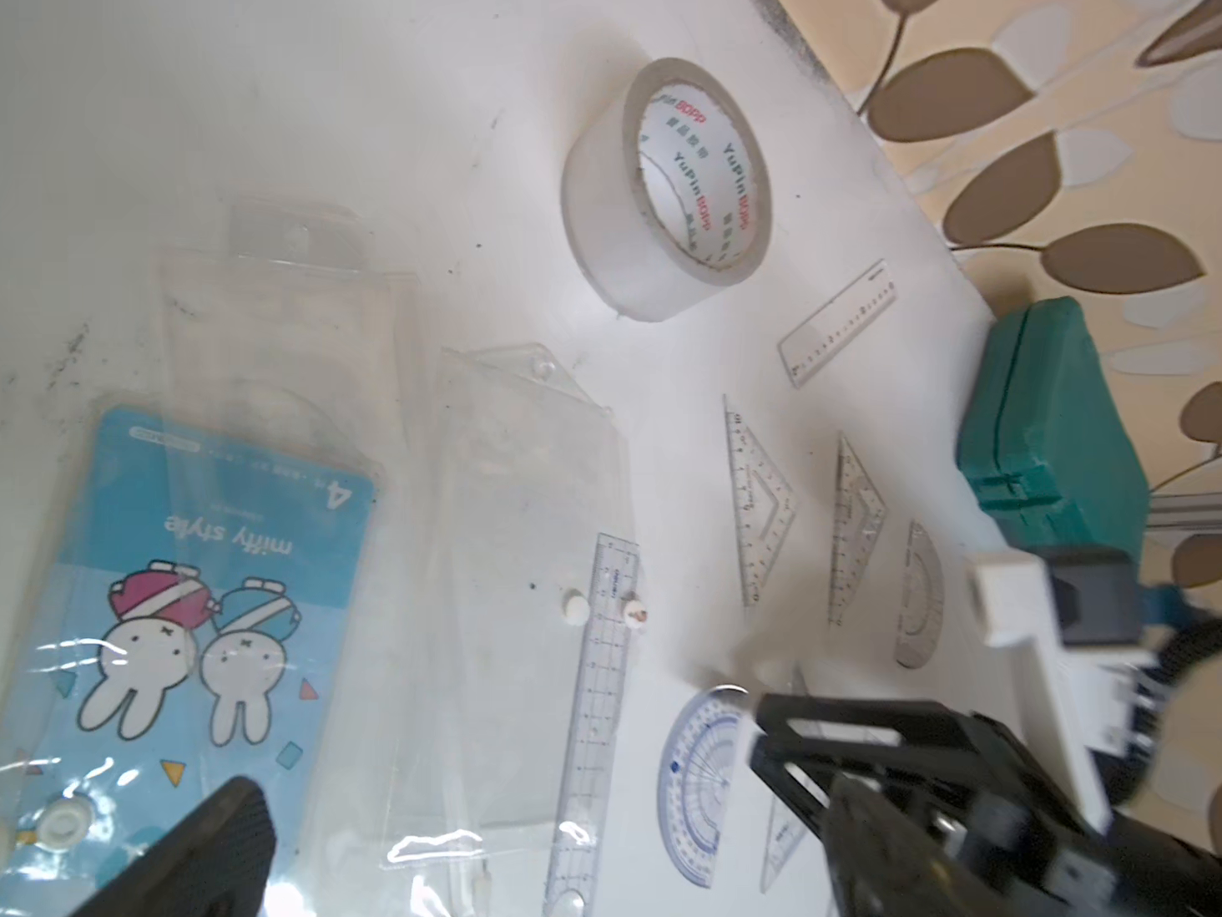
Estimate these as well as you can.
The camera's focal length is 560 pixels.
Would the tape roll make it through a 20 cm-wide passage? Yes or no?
yes
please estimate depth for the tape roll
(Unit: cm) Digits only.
23.1
